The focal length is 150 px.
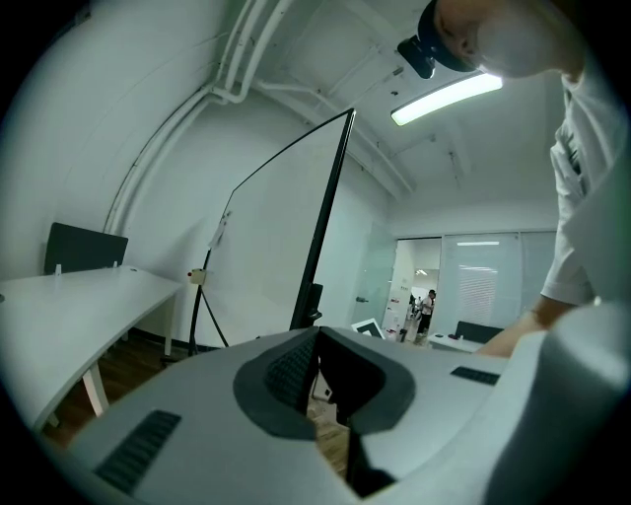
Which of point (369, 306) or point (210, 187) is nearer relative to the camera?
point (210, 187)

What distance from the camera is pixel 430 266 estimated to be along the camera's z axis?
2422mm

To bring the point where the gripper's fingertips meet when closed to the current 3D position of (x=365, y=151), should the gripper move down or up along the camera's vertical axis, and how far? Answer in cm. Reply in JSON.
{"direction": "up", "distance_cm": 180.1}

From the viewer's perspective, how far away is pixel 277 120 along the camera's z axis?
69.45 inches

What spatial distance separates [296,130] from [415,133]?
1.912 meters

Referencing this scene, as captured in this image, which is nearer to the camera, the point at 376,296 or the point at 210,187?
the point at 210,187

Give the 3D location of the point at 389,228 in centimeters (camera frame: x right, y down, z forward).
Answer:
(162.7, -52.7, 303.0)

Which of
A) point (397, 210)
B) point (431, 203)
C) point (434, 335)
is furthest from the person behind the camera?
point (397, 210)

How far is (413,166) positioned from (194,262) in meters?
3.820

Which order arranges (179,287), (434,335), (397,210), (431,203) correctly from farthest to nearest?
(397,210), (431,203), (434,335), (179,287)

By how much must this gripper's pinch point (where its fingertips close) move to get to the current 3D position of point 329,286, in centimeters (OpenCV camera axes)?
(20.7, 45.8, 207.2)

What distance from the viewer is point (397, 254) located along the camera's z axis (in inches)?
114.21

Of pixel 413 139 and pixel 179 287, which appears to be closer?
pixel 179 287

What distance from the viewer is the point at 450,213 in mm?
2115

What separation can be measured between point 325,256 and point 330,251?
12.8 centimetres

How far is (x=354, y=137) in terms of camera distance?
79.77 inches

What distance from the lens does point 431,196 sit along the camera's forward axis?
96.66 inches

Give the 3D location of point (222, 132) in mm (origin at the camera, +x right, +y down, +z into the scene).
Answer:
(-1159, -1495, 1372)

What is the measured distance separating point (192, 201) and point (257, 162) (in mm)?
915

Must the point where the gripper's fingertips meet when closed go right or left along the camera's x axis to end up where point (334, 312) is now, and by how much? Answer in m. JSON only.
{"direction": "right", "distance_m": 0.293}

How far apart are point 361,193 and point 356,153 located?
29.51 inches

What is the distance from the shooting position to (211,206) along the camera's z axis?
54.57 inches

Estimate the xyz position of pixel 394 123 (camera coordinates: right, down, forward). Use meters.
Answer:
(1.235, -2.005, 1.718)

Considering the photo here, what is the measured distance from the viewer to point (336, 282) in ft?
7.386

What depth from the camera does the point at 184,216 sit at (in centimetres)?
123.1

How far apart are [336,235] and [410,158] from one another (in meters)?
2.098

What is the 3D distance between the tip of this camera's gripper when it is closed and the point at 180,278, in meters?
1.779
